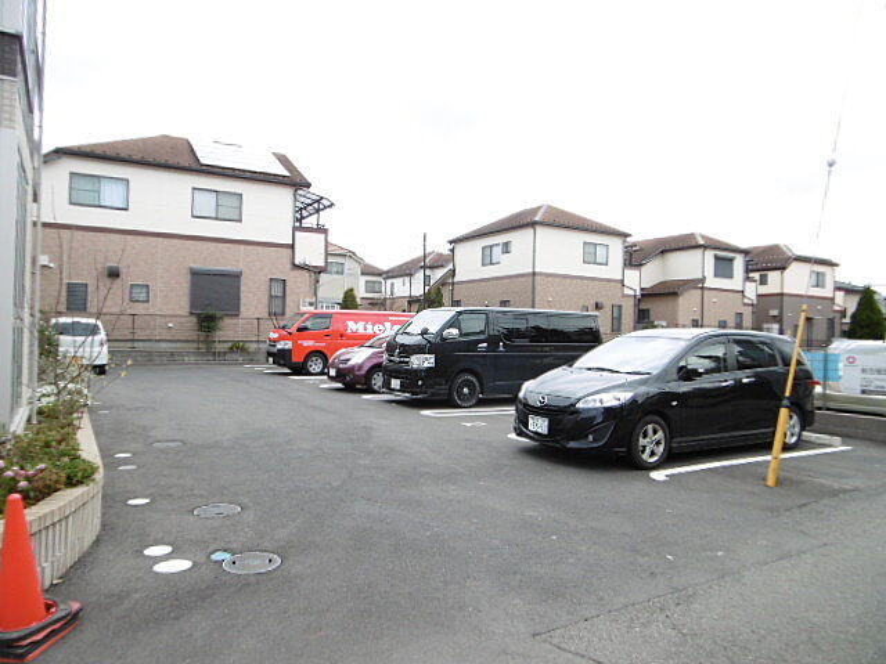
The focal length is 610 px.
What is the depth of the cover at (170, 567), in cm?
382.9
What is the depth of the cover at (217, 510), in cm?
487.7
